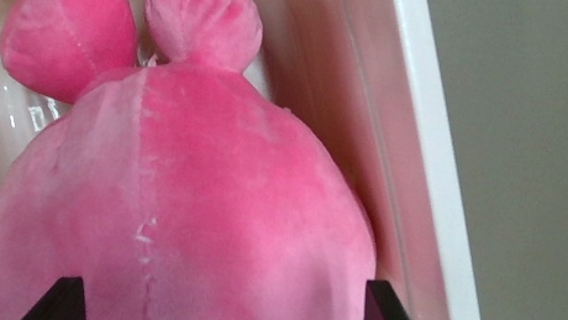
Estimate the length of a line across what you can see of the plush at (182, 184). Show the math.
Real size ≈ 13.8 cm
Edges: (3, 184), (346, 184)
Size in pixels = 346 − 3 = 343 px
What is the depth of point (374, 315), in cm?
13.4
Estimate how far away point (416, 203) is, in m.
0.176
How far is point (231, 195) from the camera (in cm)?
16.5
